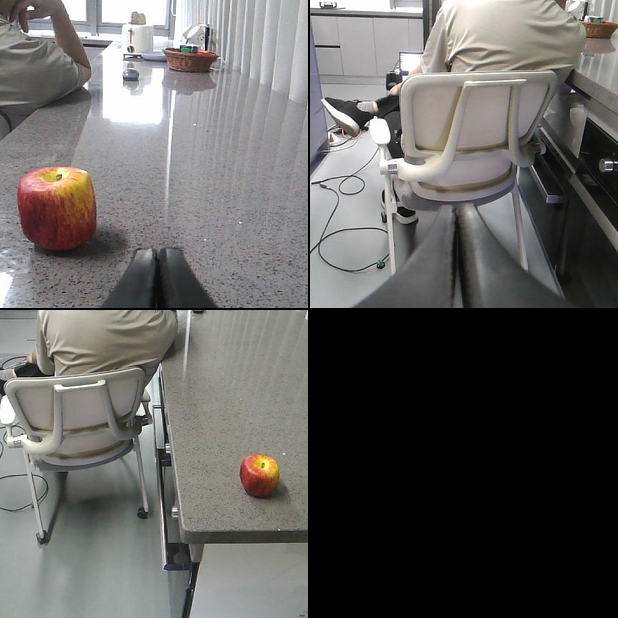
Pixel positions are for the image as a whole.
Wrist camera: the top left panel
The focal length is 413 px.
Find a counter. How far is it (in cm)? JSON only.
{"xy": [260, 197], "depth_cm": 51.0}
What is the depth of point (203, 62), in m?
1.74
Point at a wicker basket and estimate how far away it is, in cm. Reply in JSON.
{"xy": [191, 61], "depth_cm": 173.1}
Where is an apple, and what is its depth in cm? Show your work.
Pixel: (57, 207)
Edge pixels: (55, 166), (59, 250)
Span in pixels = sqrt((59 - 55)**2 + (250 - 166)**2) = 84 px
Real span ~ 7.6 cm
Depth = focal length * real span / span in pixels = 413 * 7.6 / 84 = 37.4 cm
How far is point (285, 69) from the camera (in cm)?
130.4
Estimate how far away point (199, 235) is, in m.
0.41
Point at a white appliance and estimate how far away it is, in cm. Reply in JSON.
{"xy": [136, 38], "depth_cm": 219.3}
